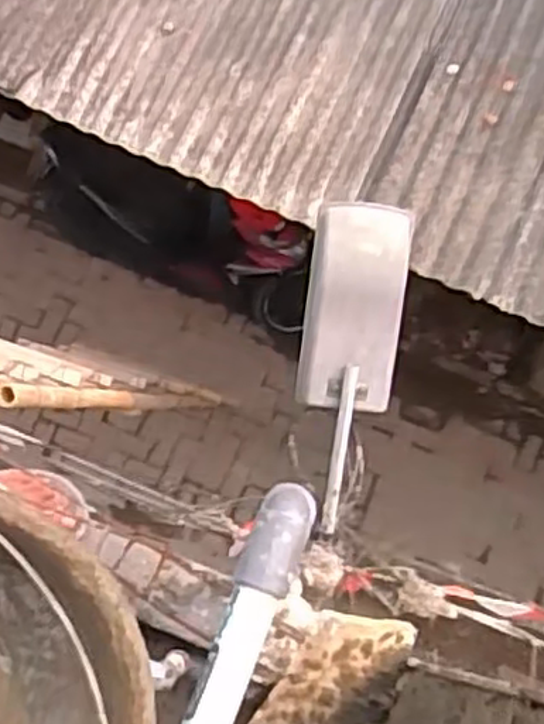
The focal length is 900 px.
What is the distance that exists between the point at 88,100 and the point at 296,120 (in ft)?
1.757

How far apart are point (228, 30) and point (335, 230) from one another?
49.27 inches

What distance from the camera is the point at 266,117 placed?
231.6 centimetres

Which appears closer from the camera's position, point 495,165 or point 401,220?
point 401,220

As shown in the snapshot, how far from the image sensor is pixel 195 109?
2.313 meters

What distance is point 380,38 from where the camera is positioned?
227.9cm

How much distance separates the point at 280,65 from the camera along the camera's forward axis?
91.41 inches

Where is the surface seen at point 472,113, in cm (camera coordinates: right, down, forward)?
(51.6, -64.0, 229.8)

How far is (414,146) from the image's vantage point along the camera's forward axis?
226.5cm

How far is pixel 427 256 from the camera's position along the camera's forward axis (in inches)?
87.17

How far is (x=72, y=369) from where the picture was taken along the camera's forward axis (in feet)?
7.668

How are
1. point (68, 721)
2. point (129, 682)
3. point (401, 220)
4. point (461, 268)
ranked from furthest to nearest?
point (461, 268)
point (401, 220)
point (68, 721)
point (129, 682)

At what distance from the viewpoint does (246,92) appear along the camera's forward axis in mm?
2325

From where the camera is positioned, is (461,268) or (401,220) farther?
(461,268)

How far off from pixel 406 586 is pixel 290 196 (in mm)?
1181

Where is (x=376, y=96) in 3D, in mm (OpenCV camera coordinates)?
(267, -678, 2279)

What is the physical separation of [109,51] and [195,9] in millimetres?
248

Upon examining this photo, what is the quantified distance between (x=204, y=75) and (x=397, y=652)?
1.708 meters

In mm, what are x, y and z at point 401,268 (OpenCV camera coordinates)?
(182, -131, 1252)

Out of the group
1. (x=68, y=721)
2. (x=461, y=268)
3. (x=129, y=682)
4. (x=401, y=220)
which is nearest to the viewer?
(x=129, y=682)

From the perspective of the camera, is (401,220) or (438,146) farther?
(438,146)

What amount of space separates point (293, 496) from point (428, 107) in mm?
1949

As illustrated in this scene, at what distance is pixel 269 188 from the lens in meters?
2.266
